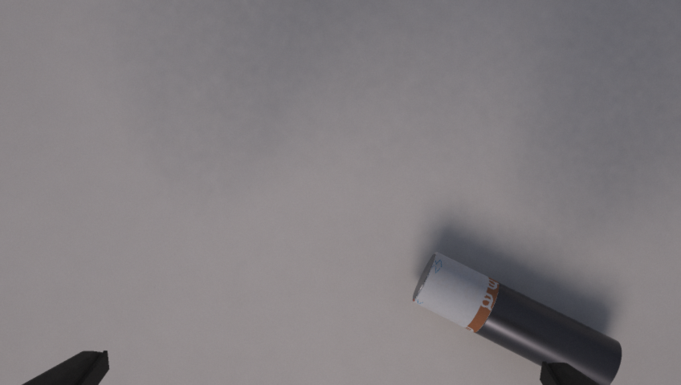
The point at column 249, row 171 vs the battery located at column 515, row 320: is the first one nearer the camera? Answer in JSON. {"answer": false}
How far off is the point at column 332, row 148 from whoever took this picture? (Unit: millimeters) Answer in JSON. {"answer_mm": 150}
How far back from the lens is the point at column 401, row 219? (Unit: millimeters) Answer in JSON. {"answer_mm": 149}
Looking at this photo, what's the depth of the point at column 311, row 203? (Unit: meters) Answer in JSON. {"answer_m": 0.152}
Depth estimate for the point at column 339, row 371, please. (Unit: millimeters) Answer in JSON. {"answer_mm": 154}
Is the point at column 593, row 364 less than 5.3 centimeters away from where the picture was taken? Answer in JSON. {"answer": false}
